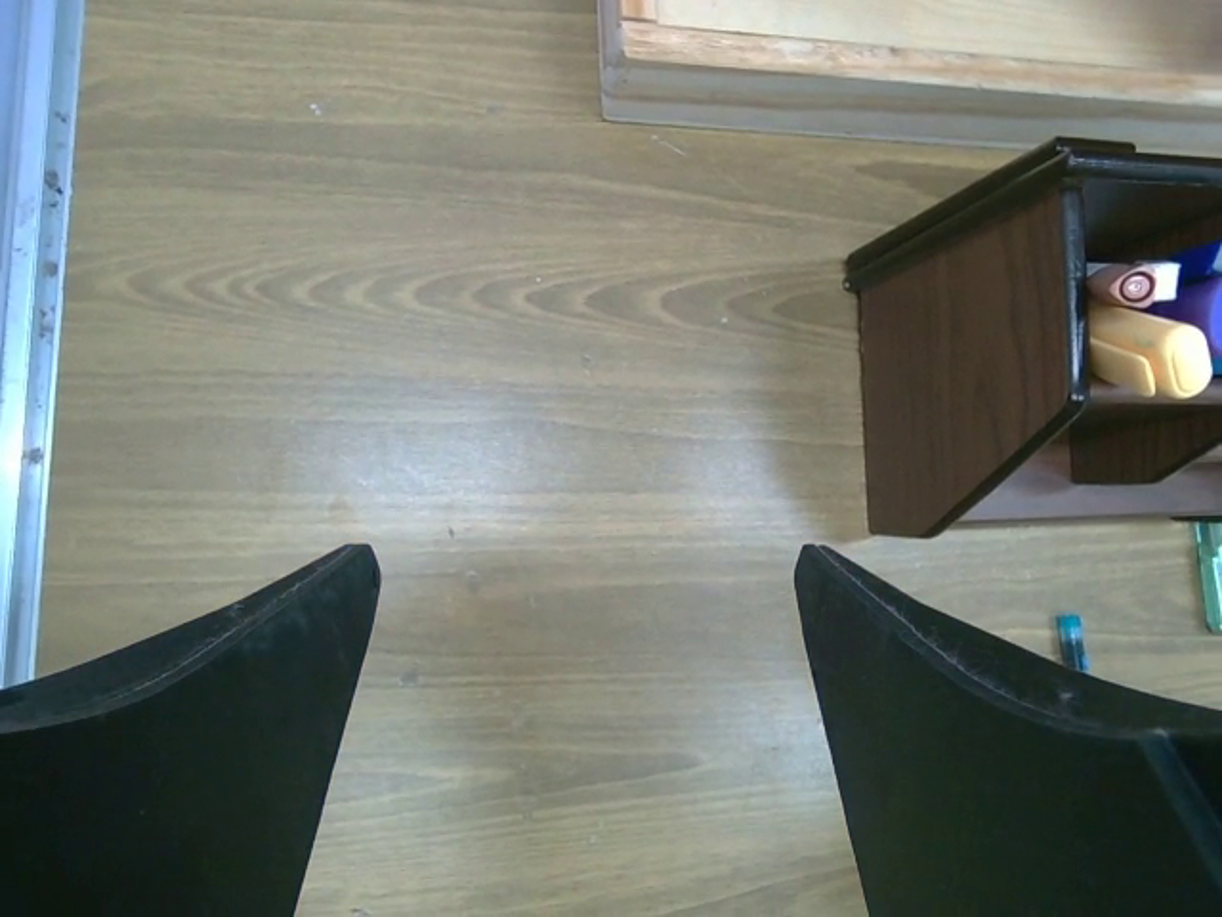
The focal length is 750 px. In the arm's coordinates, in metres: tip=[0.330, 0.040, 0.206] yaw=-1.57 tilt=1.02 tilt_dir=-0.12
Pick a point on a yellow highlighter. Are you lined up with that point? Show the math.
Yellow highlighter: pixel (1152, 354)
Where the gripper would land if lowered vertically: (521, 565)
Gap right in the image ≈ 0.176 m
Gap up in the image ≈ 0.061 m
Image right, in the arm's axes = (cos(yaw), sin(yaw)) = (cos(-1.57), sin(-1.57)) = (0.001, -1.000)
Image up, in the arm's axes = (-sin(yaw), cos(yaw)) = (1.000, 0.001)
Move = gap right × image right + gap up × image up = 0.176 × (0.001, -1.000) + 0.061 × (1.000, 0.001) = (0.061, -0.176) m
Target = tip + move = (0.330, 0.040) + (0.061, -0.176) = (0.391, -0.136) m
Length of the move = √(0.061² + (-0.176)²) = 0.186 m
Lined up (within 0.02 m)? 0.186 ≥ 0.02, so no
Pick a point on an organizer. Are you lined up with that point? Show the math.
Organizer: pixel (990, 421)
Where the gripper would land if lowered vertically: (521, 565)
Gap right in the image ≈ 0.166 m
Gap up in the image ≈ 0.052 m
Image right, in the arm's axes = (cos(yaw), sin(yaw)) = (cos(-1.57), sin(-1.57)) = (0.001, -1.000)
Image up, in the arm's axes = (-sin(yaw), cos(yaw)) = (1.000, 0.001)
Move = gap right × image right + gap up × image up = 0.166 × (0.001, -1.000) + 0.052 × (1.000, 0.001) = (0.052, -0.166) m
Target = tip + move = (0.330, 0.040) + (0.052, -0.166) = (0.382, -0.126) m
Length of the move = √(0.052² + (-0.166)²) = 0.174 m
Lined up (within 0.02 m)? 0.174 ≥ 0.02, so no
